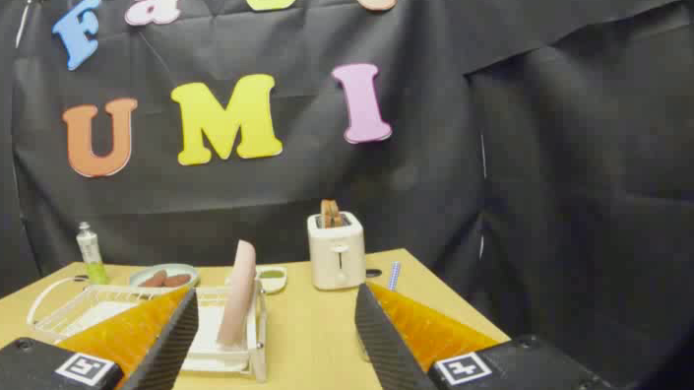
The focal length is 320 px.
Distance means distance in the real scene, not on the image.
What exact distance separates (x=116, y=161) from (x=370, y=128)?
2.901 ft

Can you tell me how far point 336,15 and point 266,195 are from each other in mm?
780

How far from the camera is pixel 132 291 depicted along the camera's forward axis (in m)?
0.56

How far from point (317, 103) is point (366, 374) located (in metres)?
0.89

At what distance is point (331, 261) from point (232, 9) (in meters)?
1.01

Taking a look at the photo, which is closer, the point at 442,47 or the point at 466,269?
the point at 442,47

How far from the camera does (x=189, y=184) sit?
3.071 ft

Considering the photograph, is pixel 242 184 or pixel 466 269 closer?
pixel 242 184

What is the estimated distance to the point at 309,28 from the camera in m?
0.96

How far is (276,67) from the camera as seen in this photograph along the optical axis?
956 mm

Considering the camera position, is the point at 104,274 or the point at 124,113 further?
the point at 124,113

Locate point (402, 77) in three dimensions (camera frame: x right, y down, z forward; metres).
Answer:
(0.212, -0.467, 1.046)

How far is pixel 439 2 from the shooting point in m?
1.03

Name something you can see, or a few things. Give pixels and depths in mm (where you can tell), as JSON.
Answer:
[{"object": "white dish rack", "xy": [229, 353], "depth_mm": 365}, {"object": "white toaster", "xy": [336, 249], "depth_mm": 717}, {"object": "small bowl", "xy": [272, 280], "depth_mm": 766}, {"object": "green bottle", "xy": [91, 252], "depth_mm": 629}, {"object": "white wire basket", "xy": [75, 304]}]

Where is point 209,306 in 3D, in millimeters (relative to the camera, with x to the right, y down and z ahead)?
(-277, 281, 591)

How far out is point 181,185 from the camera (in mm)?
930

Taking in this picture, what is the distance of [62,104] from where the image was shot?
0.77m

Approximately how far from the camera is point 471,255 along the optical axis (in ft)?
3.84
